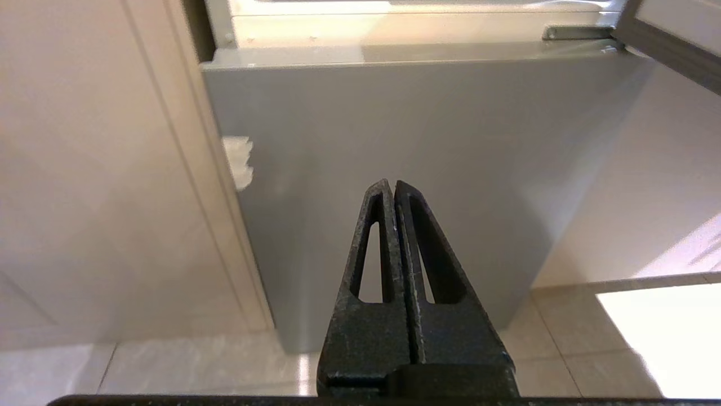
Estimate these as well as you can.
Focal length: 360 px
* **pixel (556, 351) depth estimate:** 1018 millimetres
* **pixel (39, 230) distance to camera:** 703 millimetres
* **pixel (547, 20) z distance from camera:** 520 millimetres
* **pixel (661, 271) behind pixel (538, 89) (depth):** 553 millimetres
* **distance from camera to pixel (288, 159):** 549 millimetres
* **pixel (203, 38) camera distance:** 522 millimetres
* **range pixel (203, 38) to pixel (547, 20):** 499 millimetres
